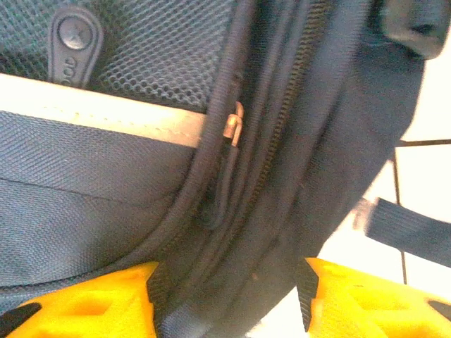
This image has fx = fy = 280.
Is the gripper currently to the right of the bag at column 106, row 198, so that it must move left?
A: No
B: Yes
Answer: B
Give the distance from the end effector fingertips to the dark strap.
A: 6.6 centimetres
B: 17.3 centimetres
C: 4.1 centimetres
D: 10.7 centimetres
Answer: D
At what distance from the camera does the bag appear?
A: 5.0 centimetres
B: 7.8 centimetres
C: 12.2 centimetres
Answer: B
